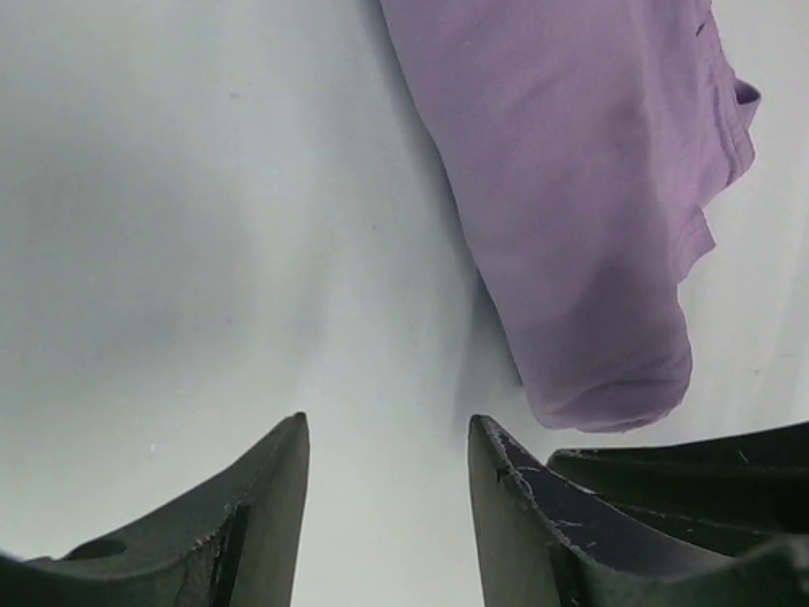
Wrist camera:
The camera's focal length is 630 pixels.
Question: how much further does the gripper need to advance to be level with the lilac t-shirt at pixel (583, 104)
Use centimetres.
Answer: The lilac t-shirt at pixel (583, 104): 10.7 cm.

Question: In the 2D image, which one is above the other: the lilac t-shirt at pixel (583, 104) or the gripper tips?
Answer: In the 2D image, the lilac t-shirt at pixel (583, 104) is above the gripper tips.

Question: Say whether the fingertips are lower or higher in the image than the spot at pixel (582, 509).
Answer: The fingertips are higher in the image.

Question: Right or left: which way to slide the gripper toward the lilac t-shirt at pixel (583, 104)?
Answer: I'd say right.

